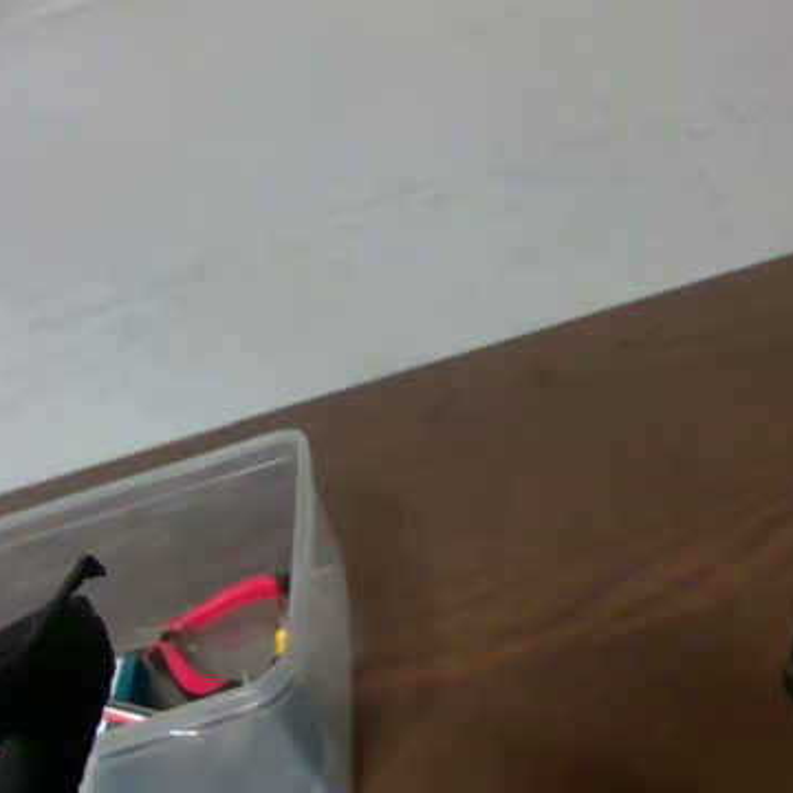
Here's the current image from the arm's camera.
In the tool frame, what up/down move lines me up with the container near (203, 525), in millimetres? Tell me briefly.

The gripper should go 177 millimeters down.

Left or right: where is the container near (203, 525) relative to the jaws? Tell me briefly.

It's left for the container.

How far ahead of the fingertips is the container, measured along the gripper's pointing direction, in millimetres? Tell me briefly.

The container is 282 millimeters ahead.

